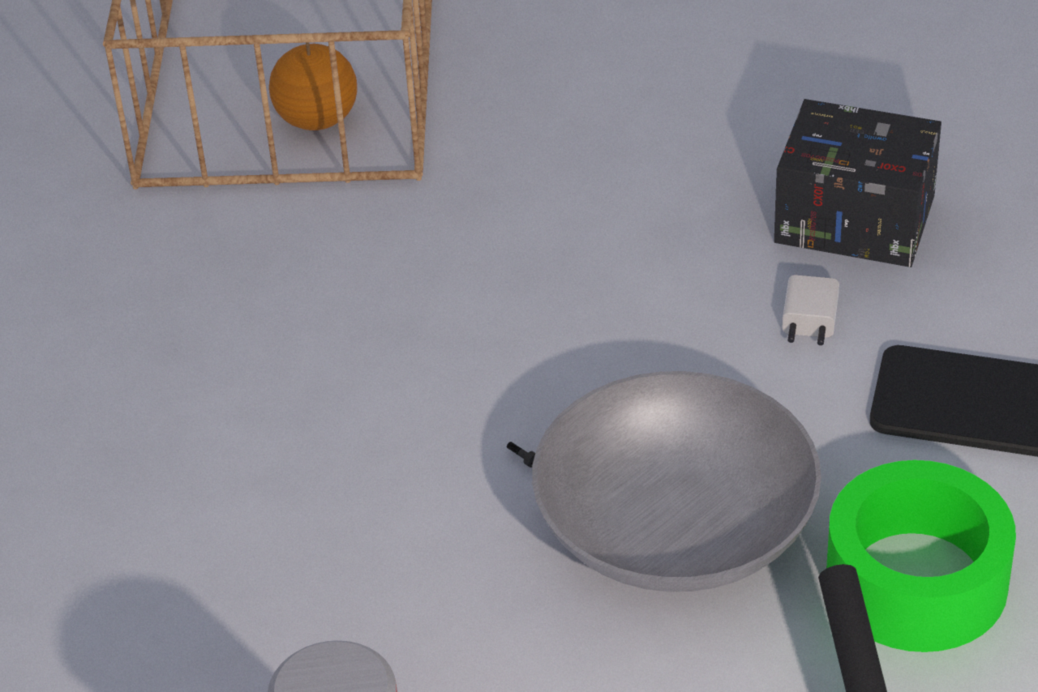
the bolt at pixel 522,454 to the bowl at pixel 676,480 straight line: 0.10 m.
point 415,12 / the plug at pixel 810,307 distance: 0.37 m.
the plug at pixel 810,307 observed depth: 1.58 m.
